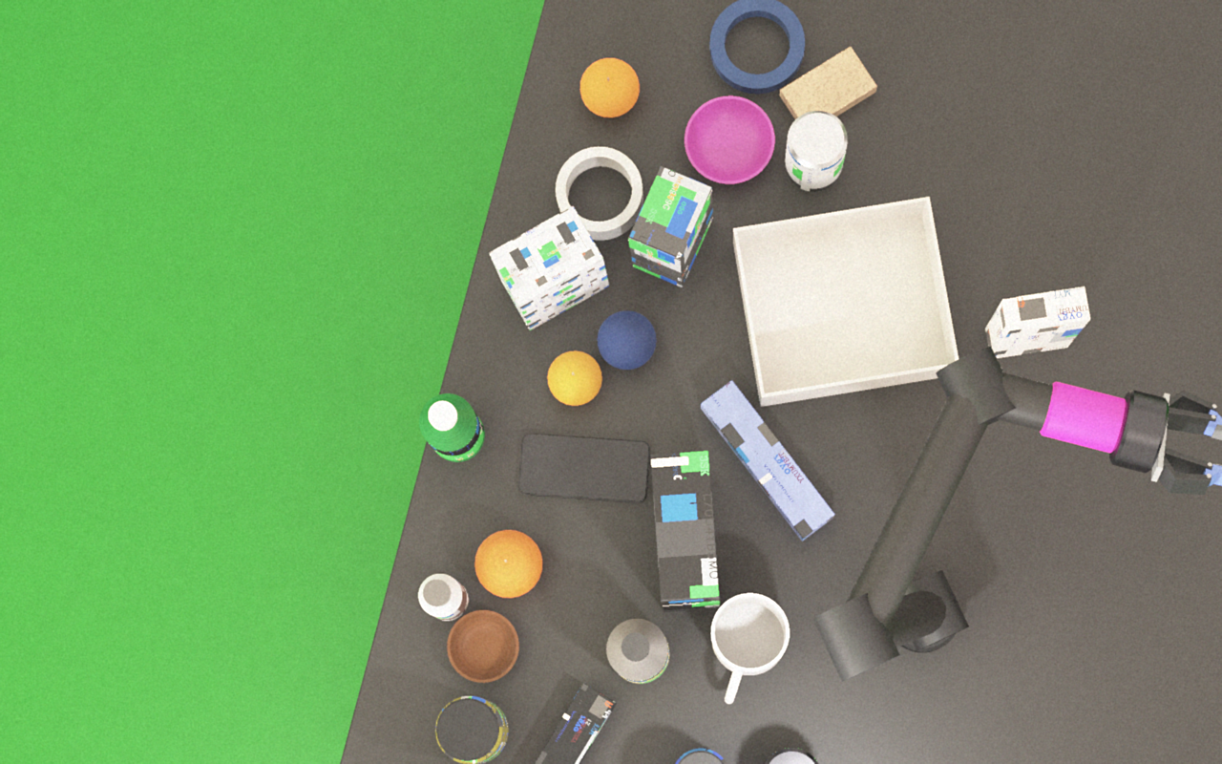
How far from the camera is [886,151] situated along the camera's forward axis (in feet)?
9.645

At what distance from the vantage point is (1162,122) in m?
2.931

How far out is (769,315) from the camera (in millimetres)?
2914

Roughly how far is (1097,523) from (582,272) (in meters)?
0.645

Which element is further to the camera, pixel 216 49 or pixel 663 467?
pixel 216 49

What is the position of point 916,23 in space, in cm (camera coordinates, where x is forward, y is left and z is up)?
(296.1, -35.4, 41.6)

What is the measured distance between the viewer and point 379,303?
12.319ft

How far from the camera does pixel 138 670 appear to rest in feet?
12.100

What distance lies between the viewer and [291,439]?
12.236 feet

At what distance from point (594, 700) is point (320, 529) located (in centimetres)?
98.4

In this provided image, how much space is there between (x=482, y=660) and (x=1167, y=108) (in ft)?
3.297

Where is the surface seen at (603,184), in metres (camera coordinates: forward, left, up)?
(2.948, 0.008, 0.228)

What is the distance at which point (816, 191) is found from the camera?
2.931 meters

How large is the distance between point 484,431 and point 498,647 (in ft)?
0.805

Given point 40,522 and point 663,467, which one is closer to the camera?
point 663,467

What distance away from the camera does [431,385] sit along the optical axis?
3.733 metres

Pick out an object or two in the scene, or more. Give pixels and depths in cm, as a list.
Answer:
- bottle (443, 597): 276.9 cm

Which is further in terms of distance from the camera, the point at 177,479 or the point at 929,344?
the point at 177,479
